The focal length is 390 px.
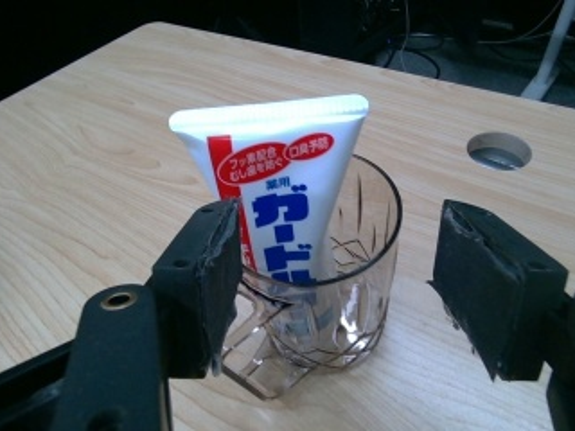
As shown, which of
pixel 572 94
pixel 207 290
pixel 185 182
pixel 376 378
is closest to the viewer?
pixel 207 290

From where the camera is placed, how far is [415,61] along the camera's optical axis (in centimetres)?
158.4

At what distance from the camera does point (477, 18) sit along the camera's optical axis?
142.2 cm

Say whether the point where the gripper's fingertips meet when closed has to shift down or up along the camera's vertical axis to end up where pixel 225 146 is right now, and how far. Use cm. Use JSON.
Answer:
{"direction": "up", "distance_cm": 2.8}

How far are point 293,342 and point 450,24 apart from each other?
174.3 centimetres

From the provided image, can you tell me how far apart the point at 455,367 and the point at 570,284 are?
0.300ft

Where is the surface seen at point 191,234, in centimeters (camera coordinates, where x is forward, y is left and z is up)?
(8.4, 2.0, -0.4)

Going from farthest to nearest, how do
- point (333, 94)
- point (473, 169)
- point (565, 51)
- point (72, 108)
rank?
1. point (565, 51)
2. point (72, 108)
3. point (333, 94)
4. point (473, 169)

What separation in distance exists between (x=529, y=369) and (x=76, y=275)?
298 mm

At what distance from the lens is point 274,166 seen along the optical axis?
12.5 centimetres

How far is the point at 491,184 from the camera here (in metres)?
0.288

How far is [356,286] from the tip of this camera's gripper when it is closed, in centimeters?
4.2

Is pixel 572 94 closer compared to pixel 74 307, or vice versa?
pixel 74 307

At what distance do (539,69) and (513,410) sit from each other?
58.38 inches

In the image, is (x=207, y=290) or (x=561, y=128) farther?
(x=561, y=128)

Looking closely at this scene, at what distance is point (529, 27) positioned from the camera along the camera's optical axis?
1526 mm

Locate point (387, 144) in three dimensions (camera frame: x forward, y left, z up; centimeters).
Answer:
(33.6, -8.7, 6.2)

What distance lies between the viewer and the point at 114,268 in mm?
291

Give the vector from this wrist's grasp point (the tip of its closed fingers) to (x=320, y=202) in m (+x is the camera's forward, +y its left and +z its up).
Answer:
(0.019, 0.003, 0.011)

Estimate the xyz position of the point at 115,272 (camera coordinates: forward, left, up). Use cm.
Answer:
(28.9, 12.4, -4.1)

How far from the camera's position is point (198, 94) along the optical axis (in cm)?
44.0

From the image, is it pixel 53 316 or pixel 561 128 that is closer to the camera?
pixel 53 316

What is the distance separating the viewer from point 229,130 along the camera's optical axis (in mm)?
120

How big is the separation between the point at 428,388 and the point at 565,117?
27.3cm

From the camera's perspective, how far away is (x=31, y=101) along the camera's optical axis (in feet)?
1.595

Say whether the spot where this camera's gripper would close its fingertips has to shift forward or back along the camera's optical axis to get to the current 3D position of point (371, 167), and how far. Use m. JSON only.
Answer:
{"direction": "forward", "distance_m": 0.065}

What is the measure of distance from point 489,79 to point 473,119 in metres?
1.308
